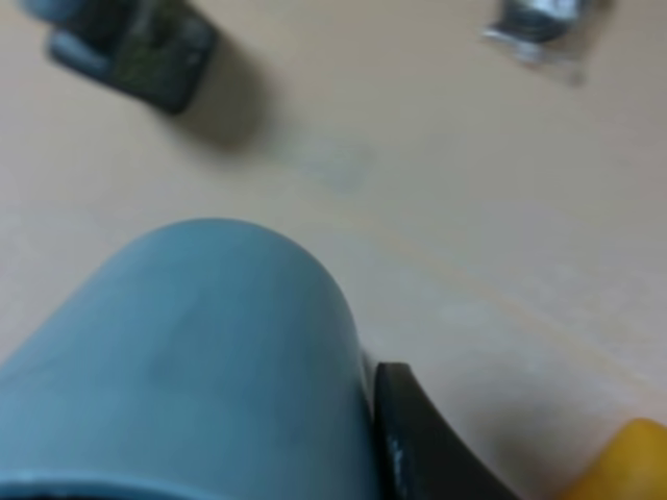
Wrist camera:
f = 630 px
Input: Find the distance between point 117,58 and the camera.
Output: It's roughly 328 mm from the lens.
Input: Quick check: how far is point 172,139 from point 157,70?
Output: Looks like 51 mm.
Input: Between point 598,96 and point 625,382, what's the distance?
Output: Around 165 mm, point to point.
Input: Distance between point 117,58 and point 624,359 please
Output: About 325 mm.
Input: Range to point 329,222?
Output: Point 329,222 sits about 386 mm away.
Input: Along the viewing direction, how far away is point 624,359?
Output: Somewhere near 370 mm.
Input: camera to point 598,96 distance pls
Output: Close to 363 mm.
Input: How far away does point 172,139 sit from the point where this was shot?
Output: It's roughly 395 mm from the lens.
